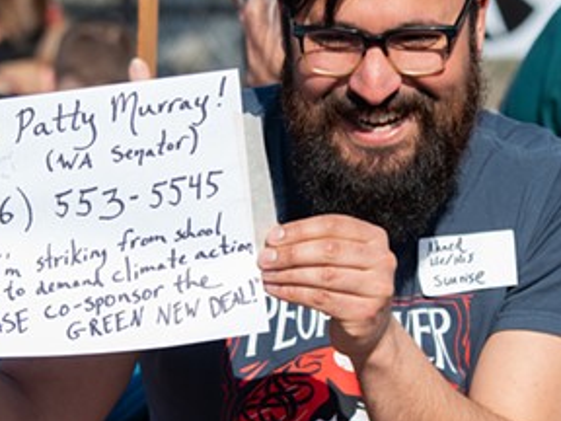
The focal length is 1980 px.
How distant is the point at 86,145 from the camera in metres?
2.25

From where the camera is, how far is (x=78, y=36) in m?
4.52

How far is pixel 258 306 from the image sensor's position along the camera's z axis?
7.12 feet

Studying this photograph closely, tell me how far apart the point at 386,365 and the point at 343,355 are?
197 mm

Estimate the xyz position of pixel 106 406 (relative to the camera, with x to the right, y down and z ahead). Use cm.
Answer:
(-22, 25, 254)

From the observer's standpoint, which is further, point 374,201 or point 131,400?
point 131,400

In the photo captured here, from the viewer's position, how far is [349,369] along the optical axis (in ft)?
7.95

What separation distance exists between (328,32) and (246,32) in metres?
0.87

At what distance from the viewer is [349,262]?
2.05m

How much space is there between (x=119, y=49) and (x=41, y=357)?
208cm

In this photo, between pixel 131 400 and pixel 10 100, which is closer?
pixel 10 100

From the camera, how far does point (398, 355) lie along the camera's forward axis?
6.91 feet

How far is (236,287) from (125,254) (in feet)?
0.47

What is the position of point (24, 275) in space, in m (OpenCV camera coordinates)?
(-0.29, 0.07, 2.26)

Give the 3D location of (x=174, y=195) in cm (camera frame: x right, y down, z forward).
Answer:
(-12, -2, 221)

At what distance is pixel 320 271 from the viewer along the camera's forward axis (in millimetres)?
2050

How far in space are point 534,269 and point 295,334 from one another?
0.30 m

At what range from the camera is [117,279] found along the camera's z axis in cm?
223

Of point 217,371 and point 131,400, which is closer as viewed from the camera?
point 217,371

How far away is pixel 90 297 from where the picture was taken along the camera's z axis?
2.24 metres

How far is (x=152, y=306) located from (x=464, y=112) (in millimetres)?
455
